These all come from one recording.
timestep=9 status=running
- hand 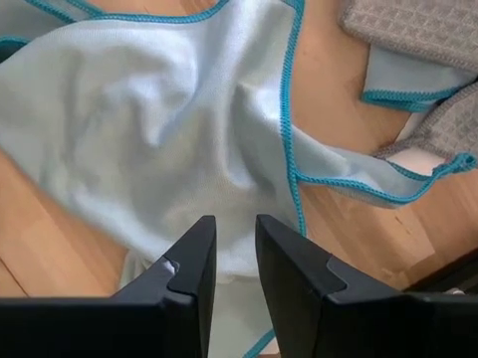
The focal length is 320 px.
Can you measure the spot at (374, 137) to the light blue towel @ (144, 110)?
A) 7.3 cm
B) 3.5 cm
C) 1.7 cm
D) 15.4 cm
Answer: D) 15.4 cm
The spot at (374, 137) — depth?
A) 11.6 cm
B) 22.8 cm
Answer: B) 22.8 cm
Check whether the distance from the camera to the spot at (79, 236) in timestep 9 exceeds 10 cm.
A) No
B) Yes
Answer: B) Yes
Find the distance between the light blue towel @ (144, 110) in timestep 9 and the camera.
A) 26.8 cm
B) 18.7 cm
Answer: B) 18.7 cm
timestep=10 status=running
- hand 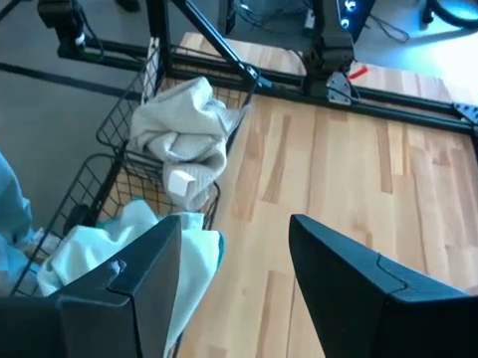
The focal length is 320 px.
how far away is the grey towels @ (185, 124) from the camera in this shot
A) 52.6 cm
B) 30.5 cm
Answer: A) 52.6 cm
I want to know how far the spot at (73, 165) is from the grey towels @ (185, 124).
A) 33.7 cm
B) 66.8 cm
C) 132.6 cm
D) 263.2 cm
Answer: C) 132.6 cm
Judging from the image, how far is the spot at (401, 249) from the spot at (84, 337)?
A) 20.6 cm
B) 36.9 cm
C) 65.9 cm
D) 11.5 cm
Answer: C) 65.9 cm
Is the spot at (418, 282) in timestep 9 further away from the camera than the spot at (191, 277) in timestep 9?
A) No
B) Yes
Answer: B) Yes
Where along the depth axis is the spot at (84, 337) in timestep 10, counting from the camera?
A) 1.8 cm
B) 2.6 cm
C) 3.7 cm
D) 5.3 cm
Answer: C) 3.7 cm
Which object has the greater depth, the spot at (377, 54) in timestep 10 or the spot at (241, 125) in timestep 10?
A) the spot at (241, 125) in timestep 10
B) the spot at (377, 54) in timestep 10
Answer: B) the spot at (377, 54) in timestep 10
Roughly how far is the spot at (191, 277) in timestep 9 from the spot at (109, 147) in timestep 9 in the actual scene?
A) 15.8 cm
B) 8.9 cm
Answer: A) 15.8 cm
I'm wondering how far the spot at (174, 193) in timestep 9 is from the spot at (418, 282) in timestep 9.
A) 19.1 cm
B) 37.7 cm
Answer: A) 19.1 cm
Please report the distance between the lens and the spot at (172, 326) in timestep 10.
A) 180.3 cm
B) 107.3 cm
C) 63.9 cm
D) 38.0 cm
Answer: D) 38.0 cm
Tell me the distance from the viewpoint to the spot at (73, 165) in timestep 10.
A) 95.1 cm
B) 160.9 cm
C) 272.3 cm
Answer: B) 160.9 cm
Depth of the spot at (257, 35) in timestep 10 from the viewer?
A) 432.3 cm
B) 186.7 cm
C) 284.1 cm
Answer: B) 186.7 cm
